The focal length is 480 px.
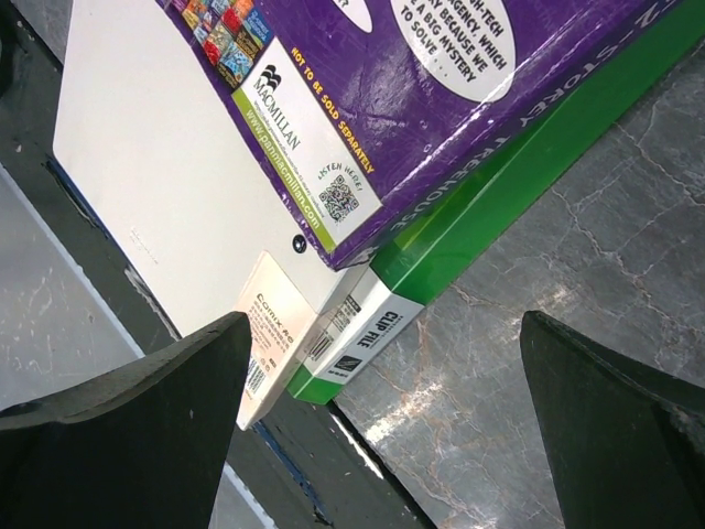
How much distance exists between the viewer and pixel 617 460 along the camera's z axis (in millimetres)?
84

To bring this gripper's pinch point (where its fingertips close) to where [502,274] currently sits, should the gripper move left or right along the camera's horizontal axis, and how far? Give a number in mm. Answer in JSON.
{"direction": "right", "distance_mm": 50}

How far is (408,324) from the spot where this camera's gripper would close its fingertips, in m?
0.073

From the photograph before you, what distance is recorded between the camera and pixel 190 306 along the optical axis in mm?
265

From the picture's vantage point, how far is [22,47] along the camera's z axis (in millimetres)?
328

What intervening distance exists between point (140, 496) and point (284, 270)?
129mm

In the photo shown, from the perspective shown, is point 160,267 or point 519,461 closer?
point 519,461

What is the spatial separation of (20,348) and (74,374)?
9.4 centimetres

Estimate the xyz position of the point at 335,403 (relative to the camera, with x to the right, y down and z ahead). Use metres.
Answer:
(-0.009, 0.078, 0.267)

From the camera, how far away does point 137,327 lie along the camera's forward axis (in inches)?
13.58

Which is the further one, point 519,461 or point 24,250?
point 24,250

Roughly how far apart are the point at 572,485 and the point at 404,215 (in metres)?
0.084

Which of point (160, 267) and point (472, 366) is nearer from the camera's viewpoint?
point (472, 366)

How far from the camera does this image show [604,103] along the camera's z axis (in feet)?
0.470

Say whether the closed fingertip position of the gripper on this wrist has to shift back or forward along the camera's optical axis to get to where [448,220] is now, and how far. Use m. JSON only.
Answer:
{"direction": "forward", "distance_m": 0.030}

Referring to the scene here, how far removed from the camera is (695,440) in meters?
0.061

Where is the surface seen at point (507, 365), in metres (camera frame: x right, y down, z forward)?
(0.066, 0.043, 0.197)

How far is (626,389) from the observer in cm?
8.1

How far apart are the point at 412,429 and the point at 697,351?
0.132 metres

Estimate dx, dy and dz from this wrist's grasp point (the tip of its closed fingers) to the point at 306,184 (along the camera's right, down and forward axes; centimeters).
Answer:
(-2.5, -4.4, 1.1)

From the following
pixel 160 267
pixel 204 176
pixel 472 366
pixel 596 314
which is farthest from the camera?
pixel 160 267

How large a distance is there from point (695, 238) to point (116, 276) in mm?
335

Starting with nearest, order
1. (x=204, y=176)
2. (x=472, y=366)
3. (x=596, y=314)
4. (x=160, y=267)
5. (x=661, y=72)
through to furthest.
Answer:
(x=661, y=72) → (x=596, y=314) → (x=472, y=366) → (x=204, y=176) → (x=160, y=267)

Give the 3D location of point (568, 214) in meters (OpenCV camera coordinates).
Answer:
(0.078, -0.018, 0.166)

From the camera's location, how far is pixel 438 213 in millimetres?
181

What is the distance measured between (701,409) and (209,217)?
0.700 feet

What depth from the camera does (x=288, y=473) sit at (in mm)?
298
